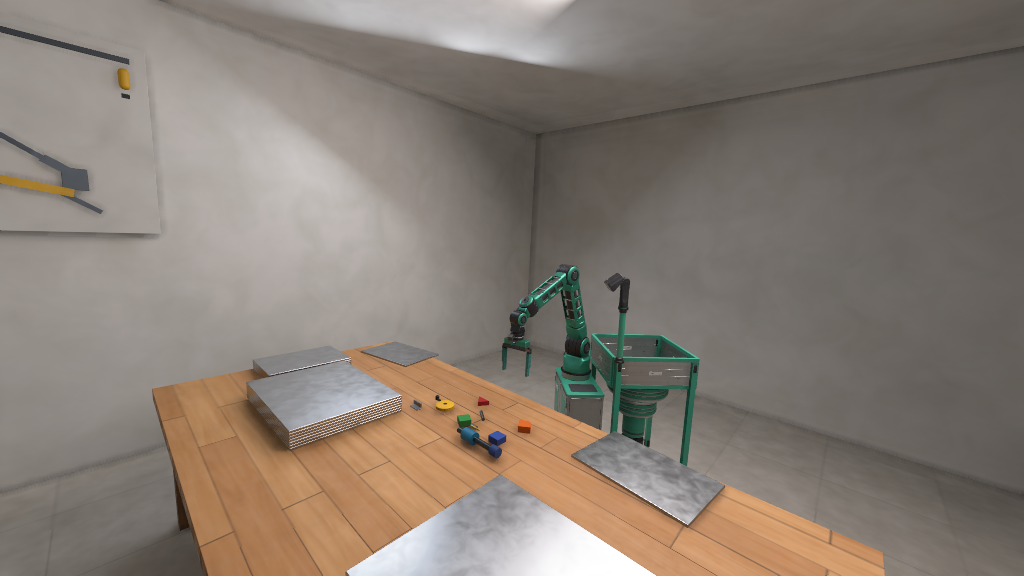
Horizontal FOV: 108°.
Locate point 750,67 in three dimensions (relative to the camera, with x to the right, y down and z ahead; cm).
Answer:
(183.1, -169.3, 288.0)

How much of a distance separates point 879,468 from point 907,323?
111.5 cm

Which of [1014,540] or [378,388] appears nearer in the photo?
[378,388]

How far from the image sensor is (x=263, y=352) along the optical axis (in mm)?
3039

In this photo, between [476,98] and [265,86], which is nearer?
[265,86]

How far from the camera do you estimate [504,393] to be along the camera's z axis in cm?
203.4

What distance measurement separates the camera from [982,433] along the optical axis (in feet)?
8.739

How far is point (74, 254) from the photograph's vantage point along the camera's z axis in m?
2.238

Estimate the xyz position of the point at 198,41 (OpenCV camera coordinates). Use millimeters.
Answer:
(-2099, -1650, 2511)

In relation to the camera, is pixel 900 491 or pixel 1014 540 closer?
pixel 1014 540

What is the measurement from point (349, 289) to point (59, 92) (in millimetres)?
2045

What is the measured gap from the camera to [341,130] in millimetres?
3251

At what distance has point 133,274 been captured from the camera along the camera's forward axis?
243.2 centimetres

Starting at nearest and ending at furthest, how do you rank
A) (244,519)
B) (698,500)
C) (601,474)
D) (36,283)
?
(244,519)
(698,500)
(601,474)
(36,283)

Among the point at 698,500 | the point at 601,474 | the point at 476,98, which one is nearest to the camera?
the point at 698,500

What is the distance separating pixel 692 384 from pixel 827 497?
1.486 meters

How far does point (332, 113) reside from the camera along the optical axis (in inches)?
125.20

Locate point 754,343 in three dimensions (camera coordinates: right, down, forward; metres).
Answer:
(2.307, 0.528, 3.569)

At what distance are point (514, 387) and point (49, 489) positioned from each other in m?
3.255

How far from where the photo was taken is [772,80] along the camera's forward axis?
10.140 ft

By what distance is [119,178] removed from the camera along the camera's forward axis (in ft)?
7.468

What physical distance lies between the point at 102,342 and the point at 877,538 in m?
4.784

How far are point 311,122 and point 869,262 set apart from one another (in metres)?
4.637
